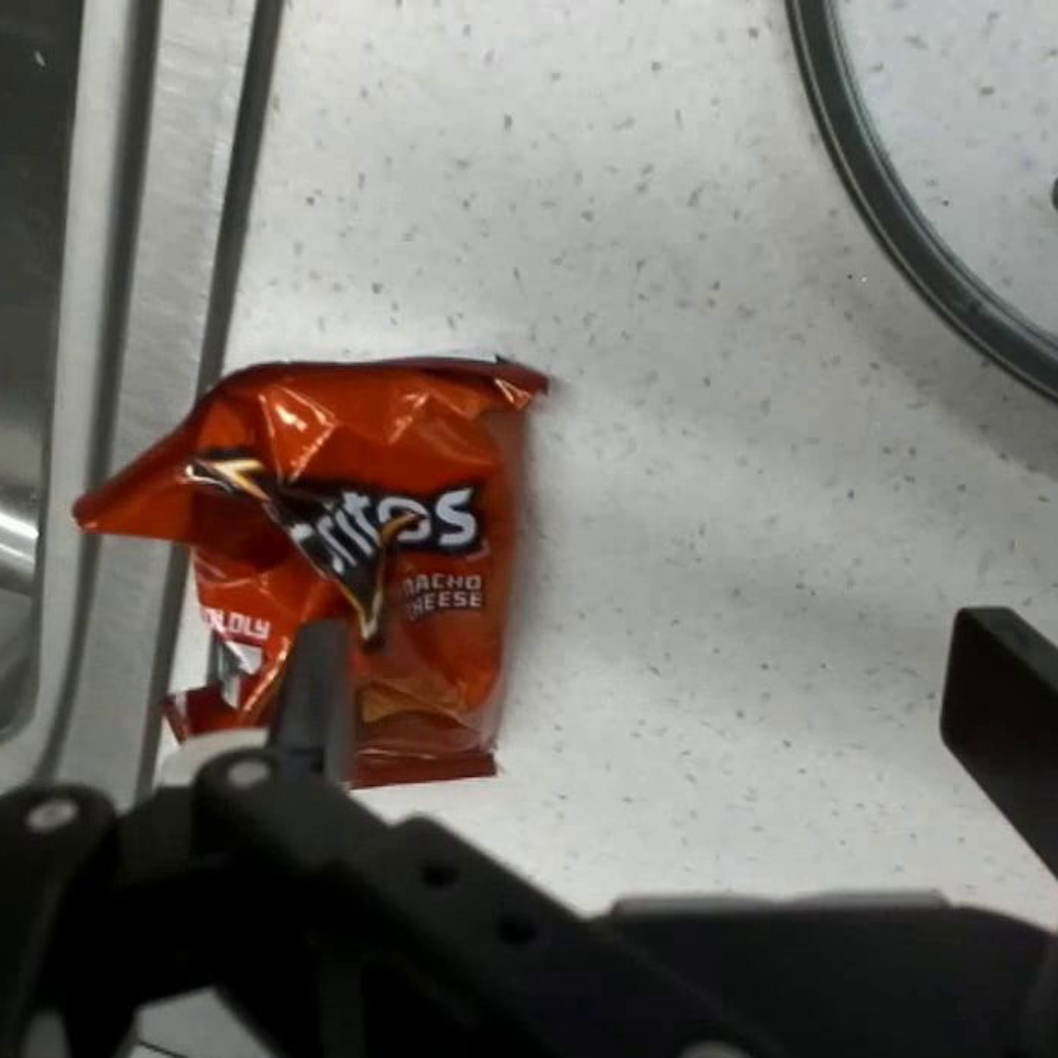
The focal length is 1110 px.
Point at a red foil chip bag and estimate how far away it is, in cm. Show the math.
Location: (333, 472)
Edge pixels: (81, 526), (510, 583)
Size in pixels = √((510 − 81)² + (583 − 526)²) = 433 px
Real size ≈ 11.2 cm
Distance from the camera = focal length × real size ÷ size in pixels = 1110 × 11.2 ÷ 433 = 28.7 cm
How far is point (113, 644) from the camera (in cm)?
37.5
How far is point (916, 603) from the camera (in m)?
0.305
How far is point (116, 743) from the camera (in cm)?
39.9
